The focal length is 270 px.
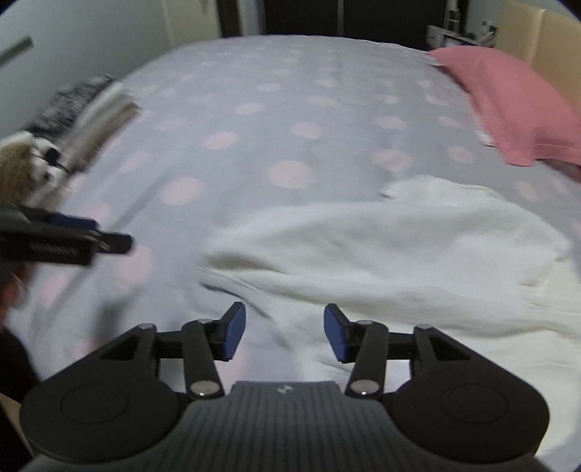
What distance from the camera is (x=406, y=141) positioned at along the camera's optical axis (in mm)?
462

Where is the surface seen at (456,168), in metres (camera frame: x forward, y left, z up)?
(0.415, -0.311, 0.142)

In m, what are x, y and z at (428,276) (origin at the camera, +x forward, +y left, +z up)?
(0.289, -0.167, -0.037)

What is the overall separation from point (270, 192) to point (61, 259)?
0.946 feet

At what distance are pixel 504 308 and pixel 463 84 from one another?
86.6cm

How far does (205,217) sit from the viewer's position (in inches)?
14.10

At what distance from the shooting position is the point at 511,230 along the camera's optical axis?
11.13 inches

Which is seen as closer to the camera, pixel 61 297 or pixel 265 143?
pixel 61 297

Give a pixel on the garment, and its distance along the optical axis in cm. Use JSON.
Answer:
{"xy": [399, 254], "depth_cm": 29.8}

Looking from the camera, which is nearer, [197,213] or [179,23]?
[197,213]

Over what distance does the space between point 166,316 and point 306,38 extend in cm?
140.1

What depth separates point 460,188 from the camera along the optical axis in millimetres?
342

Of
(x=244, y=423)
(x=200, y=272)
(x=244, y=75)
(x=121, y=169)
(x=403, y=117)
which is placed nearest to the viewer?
(x=244, y=423)

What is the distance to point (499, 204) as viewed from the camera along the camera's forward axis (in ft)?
0.977

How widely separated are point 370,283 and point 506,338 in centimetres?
19.5

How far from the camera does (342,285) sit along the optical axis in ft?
0.864

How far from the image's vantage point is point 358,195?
0.374 m

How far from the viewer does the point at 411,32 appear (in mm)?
1499
